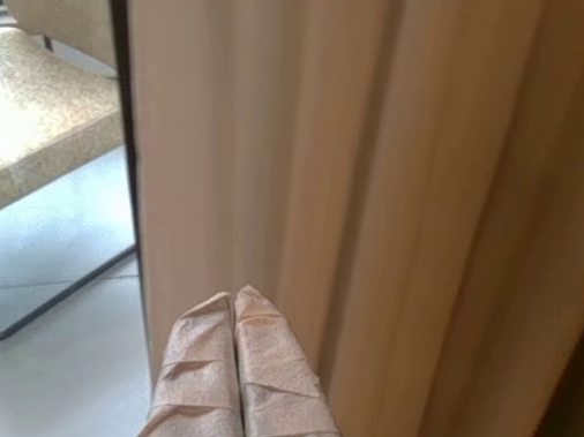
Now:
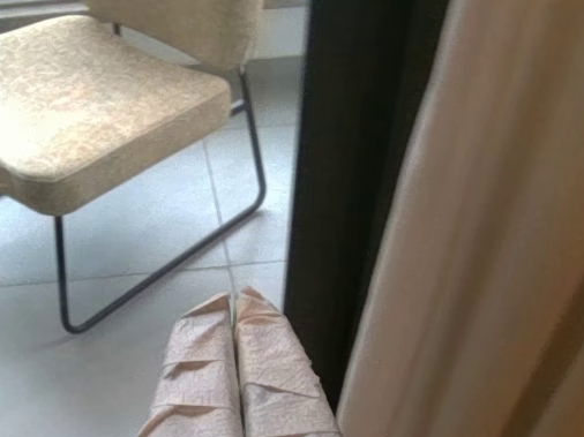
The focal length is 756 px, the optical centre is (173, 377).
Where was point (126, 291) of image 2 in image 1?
[48, 299]
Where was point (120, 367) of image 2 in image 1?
[33, 375]
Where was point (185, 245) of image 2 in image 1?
[110, 253]
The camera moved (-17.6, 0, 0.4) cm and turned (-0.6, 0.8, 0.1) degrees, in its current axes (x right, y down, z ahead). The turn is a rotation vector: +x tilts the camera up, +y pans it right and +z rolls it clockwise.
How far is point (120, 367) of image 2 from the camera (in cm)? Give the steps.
In image 1: (33, 375)
Lens distortion: small
With the camera's turn undone = (33, 375) rotated by (0.6, -0.8, -0.1) degrees = (22, 367)
Parallax in x = 22 - 120 = -98 px
Pixels from centre = 22 - 173 = -151 px
Depth = (focal length × move right - pixels from centre × move ahead) / parallax = (756 × (-17.6) - (-151) × 0.4) / (-98) = (-13305.6 - (-60.4)) / (-98) = -13245.2 / (-98) = 135.2 cm
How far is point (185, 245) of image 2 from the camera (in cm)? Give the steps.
In image 1: (110, 253)
Lens distortion: small
With the camera's turn undone = (110, 253) rotated by (0.6, -0.8, -0.1) degrees = (99, 245)
Parallax in x = 99 - 185 = -86 px
Pixels from centre = 99 - 173 = -74 px
Depth = (focal length × move right - pixels from centre × move ahead) / parallax = (756 × (-17.6) - (-74) × 0.4) / (-86) = (-13305.6 - (-29.6)) / (-86) = -13276 / (-86) = 154.4 cm
